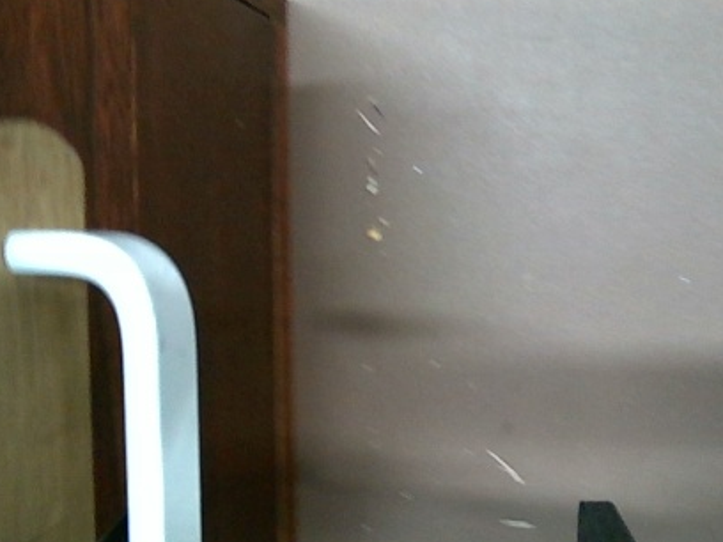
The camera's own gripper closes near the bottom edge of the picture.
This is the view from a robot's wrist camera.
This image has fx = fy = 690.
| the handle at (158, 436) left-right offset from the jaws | Left 4 centimeters |
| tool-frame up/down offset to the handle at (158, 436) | Up 3 centimeters |
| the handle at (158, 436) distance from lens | 12 centimeters |
